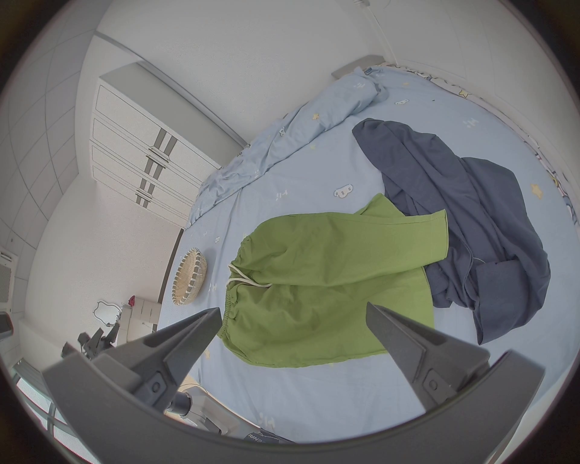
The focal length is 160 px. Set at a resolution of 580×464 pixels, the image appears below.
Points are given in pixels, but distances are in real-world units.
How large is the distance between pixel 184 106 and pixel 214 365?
1.931 metres

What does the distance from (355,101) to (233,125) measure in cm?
144.6

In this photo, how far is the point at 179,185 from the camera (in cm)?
147.4

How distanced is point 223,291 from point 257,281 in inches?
8.18

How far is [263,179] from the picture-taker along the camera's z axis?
67.6 cm

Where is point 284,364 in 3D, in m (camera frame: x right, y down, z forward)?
(-0.010, 0.255, 0.248)

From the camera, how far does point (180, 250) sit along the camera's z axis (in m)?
1.110

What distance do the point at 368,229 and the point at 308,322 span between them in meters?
0.211

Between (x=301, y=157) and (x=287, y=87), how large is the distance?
1.144 meters

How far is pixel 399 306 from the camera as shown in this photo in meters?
0.188

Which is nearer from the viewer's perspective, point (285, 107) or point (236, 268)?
point (236, 268)

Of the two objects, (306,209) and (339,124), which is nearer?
(306,209)

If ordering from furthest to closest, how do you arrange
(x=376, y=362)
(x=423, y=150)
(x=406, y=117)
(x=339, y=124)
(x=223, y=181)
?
(x=223, y=181)
(x=339, y=124)
(x=406, y=117)
(x=423, y=150)
(x=376, y=362)

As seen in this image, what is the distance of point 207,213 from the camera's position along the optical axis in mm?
1011

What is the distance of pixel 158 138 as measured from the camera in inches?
38.80

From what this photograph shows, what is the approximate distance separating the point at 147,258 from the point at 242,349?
3680 mm

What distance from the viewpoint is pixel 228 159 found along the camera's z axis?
54.89 inches

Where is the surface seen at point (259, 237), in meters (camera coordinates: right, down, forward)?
(-0.084, 0.013, 0.431)

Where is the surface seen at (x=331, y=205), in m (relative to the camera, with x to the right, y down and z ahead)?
(0.104, -0.068, 0.378)

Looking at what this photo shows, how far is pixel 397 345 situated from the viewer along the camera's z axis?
5.4 cm

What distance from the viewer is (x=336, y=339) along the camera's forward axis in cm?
23.0

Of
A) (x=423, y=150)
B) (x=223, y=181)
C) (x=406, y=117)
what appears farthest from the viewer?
(x=223, y=181)

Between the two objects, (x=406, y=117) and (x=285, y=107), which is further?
(x=285, y=107)
